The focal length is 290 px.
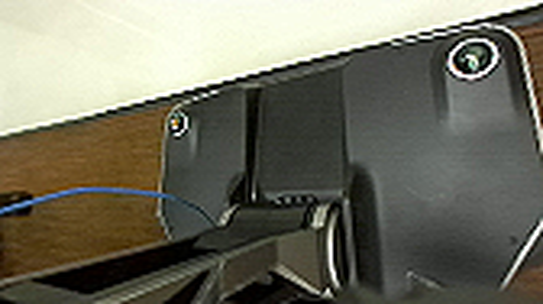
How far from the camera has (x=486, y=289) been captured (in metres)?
0.239

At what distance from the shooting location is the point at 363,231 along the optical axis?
404 millimetres

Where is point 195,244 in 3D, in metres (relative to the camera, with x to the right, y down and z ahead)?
(-0.087, 0.107, 0.336)

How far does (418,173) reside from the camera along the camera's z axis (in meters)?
0.397

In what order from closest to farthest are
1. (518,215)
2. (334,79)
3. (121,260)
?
(121,260)
(518,215)
(334,79)

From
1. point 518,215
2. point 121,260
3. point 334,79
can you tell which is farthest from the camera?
point 334,79

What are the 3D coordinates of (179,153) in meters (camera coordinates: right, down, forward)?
(-0.199, 0.004, 0.636)

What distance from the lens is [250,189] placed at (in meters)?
0.540

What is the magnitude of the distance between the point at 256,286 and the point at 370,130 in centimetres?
27.0

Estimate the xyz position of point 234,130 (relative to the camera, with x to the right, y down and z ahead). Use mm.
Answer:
(-71, -40, 569)

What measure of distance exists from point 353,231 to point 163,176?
0.428 meters

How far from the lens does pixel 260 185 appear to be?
547mm

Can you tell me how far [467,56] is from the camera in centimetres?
38.4

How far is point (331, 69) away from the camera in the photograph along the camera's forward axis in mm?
536

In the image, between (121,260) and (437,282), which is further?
(437,282)

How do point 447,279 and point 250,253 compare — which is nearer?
point 250,253

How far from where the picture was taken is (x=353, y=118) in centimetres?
44.7

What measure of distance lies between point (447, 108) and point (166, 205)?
21.50 inches

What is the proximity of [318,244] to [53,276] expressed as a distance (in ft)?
0.830

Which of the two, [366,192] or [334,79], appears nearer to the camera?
[366,192]

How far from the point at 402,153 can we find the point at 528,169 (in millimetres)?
138

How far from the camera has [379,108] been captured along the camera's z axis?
0.433m

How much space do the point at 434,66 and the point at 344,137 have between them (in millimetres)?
161
